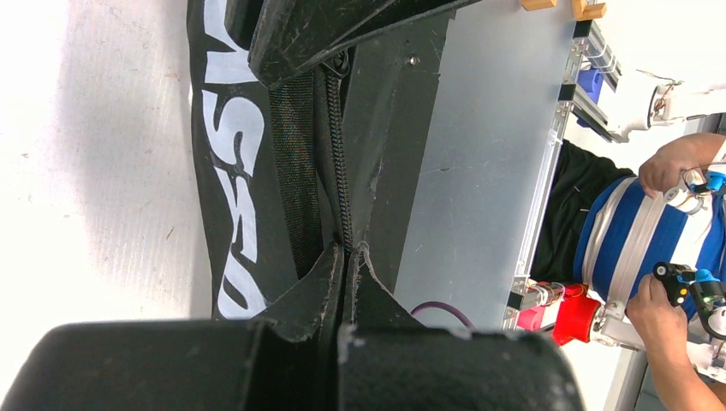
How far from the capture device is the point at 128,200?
0.806ft

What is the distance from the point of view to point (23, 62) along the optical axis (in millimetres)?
198

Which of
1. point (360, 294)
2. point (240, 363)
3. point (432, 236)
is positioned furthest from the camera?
point (432, 236)

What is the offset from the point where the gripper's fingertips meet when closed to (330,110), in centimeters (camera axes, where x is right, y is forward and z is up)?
(-0.6, -1.5, 5.3)

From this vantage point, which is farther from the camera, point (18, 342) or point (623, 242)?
point (623, 242)

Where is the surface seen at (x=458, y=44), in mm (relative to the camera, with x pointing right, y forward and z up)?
(120, 453, 204)

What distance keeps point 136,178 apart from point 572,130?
105.7 cm

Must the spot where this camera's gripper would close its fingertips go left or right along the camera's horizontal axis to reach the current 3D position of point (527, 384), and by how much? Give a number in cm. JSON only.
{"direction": "right", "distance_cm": 1.9}

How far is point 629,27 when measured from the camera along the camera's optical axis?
0.890 meters

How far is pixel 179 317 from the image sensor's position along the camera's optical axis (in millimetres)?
287

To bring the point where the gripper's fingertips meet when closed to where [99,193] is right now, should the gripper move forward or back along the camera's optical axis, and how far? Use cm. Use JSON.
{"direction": "forward", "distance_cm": 8.4}

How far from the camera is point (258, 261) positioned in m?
0.169

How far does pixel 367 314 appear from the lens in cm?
8.0

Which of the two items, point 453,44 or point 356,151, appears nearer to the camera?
point 356,151

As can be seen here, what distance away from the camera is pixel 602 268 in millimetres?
940

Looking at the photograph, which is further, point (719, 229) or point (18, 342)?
point (719, 229)

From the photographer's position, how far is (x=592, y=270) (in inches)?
37.80

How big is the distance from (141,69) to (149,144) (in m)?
0.047

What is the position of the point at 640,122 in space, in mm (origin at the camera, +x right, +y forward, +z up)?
(650, 850, 205)

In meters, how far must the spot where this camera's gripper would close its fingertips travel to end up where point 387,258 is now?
0.302

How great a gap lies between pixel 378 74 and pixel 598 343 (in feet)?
2.982

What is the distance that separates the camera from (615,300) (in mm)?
923

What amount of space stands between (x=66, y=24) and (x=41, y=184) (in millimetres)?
92

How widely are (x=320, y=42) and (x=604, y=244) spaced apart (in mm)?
1048

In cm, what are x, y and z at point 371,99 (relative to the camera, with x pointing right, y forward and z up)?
(1.1, 37.6, 11.2)

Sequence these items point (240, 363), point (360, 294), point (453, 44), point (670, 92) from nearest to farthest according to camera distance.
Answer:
point (240, 363) → point (360, 294) → point (453, 44) → point (670, 92)

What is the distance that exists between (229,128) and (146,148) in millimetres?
107
